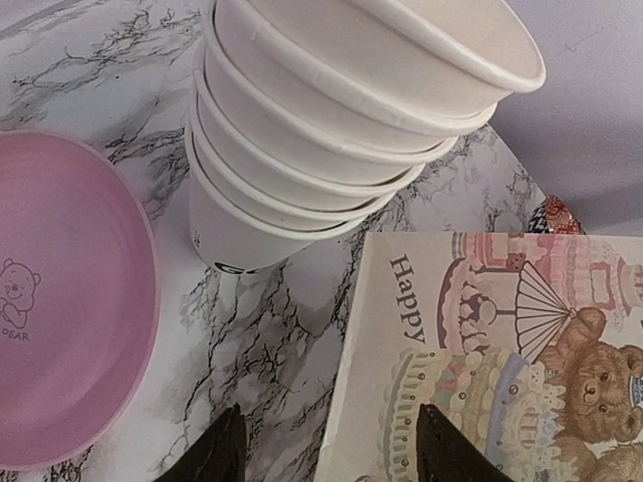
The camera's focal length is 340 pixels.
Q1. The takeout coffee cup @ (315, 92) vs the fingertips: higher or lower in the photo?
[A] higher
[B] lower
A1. A

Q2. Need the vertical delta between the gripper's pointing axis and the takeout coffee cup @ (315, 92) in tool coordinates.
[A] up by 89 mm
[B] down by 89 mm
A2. A

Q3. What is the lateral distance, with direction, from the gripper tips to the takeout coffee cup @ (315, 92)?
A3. left by 3 mm

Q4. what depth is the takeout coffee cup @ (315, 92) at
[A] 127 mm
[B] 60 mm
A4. B

